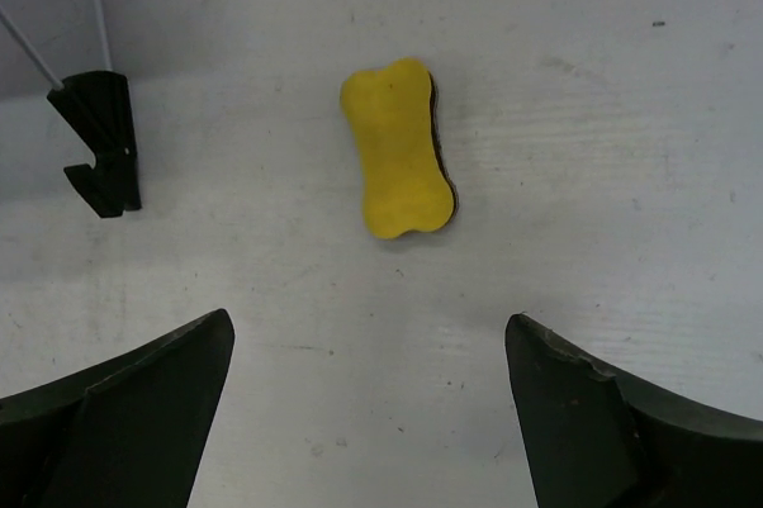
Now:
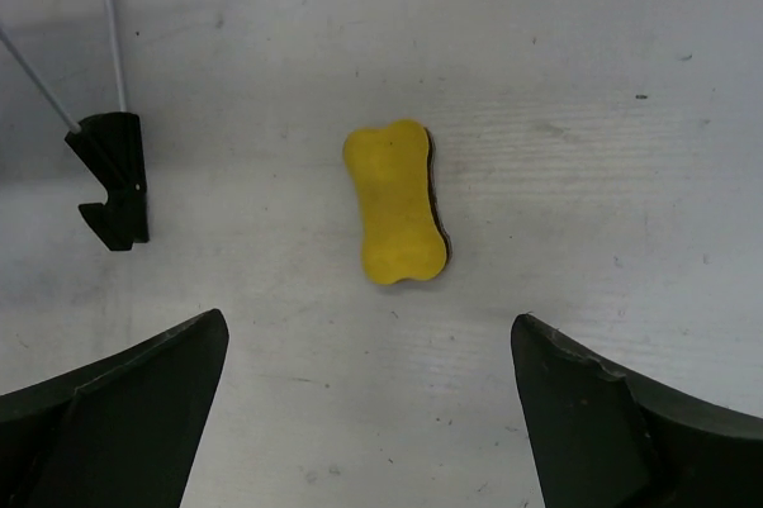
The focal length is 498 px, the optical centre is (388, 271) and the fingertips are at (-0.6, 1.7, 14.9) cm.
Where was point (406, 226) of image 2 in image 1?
[410, 175]
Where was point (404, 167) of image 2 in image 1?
[406, 112]
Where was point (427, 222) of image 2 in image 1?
[432, 169]
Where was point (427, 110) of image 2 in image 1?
[429, 51]
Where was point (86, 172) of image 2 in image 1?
[73, 139]
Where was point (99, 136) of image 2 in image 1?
[84, 95]
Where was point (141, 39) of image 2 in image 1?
out of view
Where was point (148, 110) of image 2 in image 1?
[136, 69]
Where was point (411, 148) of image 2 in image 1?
[412, 90]
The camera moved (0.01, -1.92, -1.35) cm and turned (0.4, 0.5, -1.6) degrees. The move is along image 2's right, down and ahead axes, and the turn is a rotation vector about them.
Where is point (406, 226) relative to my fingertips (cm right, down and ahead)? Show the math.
In image 1: (410, 175)
Lens distortion: small
Without the rotation = (410, 175) rotated by (-0.4, -0.5, 1.6) degrees = (408, 179)
Disparity in y = 179 - 226 = -47 px
Pixels from centre = 179 - 271 = -92 px
Depth = (focal length * move down - pixels from centre * move ahead) / disparity = (498 * (-1.92) - (-92) * (-1.35)) / (-47) = (-956.16 - 124.2) / (-47) = -1080.36 / (-47) = 23.0 cm
Right of the camera = (x - centre x) * depth / focal length = (406 - 388) * 23.0 / 498 = 0.8 cm
Down from the camera = (y - centre y) * depth / focal length = (226 - 271) * 23.0 / 498 = -2.1 cm
Offset = (right, down, depth) - fingertips = (0.8, -2.1, 23.0) - (-0.6, 1.7, 14.9) = (1.4, -3.8, 8.1) cm
Between the fingers? no
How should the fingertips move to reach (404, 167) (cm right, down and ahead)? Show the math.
In image 1: (406, 112)
Lens distortion: small
Without the rotation = (406, 112) rotated by (-0.4, -0.5, 1.6) degrees = (406, 116)
Disparity in y = 116 - 167 = -51 px
Pixels from centre = 116 - 271 = -155 px
Depth = (focal length * move down - pixels from centre * move ahead) / disparity = (498 * (-1.92) - (-155) * (-1.35)) / (-51) = (-956.16 - 209.25) / (-51) = -1165.41 / (-51) = 22.9 cm
Right of the camera = (x - centre x) * depth / focal length = (404 - 388) * 22.9 / 498 = 0.7 cm
Down from the camera = (y - centre y) * depth / focal length = (167 - 271) * 22.9 / 498 = -4.8 cm
Offset = (right, down, depth) - fingertips = (0.7, -4.8, 22.9) - (-0.6, 1.7, 14.9) = (1.3, -6.5, 8.0) cm
Between the fingers? no
